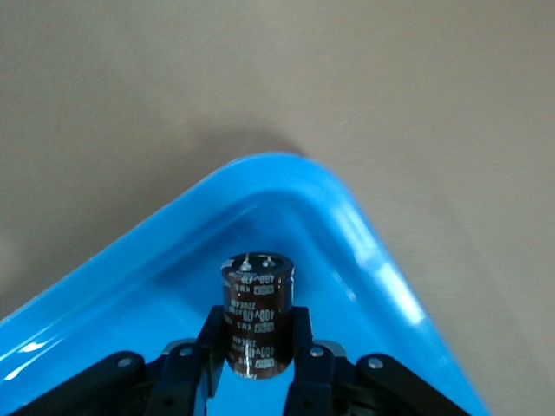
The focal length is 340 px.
[request] Planning a pinch grasp on the capacitor: how wide is it?
[reply] 2.7 centimetres.
[request] wondering how long the capacitor is
[reply] 5.0 centimetres.
[request] how far away is the capacitor from the camera in this shot
[reply] 12.4 centimetres.
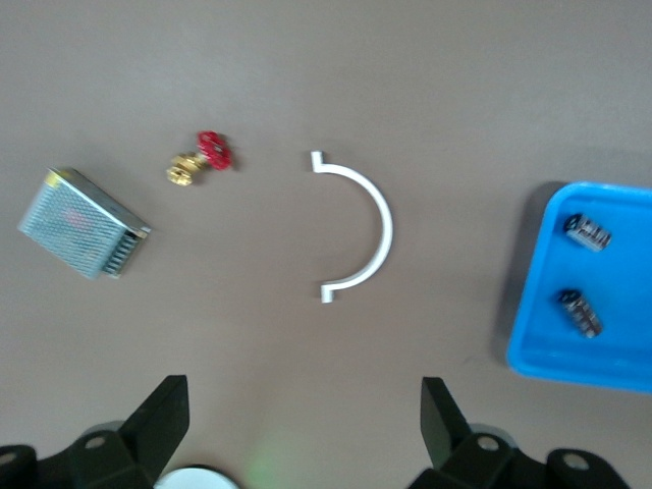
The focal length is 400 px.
[request] Planning a pinch grasp on the red valve: how wide is it?
[reply] 4.9 centimetres.
[request] how far away is the red valve from the camera in this shot
[reply] 46.6 centimetres.
